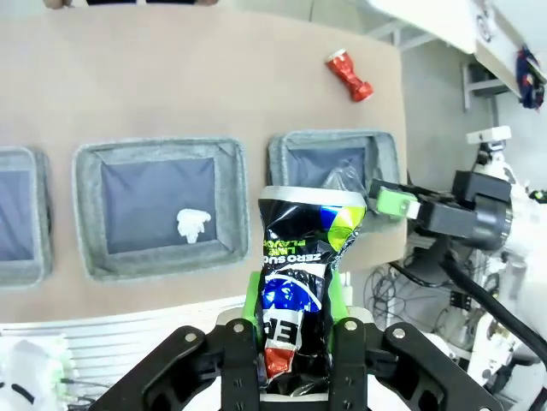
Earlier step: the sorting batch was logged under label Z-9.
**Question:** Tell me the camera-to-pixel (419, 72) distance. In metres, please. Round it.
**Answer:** 2.08 m.

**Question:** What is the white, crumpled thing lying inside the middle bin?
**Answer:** A crumpled white scrap

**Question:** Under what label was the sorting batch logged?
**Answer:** The sorting batch was logged under label Z-9.

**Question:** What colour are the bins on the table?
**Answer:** Grey

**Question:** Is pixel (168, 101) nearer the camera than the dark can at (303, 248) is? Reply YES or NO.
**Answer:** NO.

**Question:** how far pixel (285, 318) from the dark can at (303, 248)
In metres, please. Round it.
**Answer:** 0.03 m.

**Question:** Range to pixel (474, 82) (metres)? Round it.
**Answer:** 2.44 m.

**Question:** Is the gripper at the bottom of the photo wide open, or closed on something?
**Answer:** Closed on something

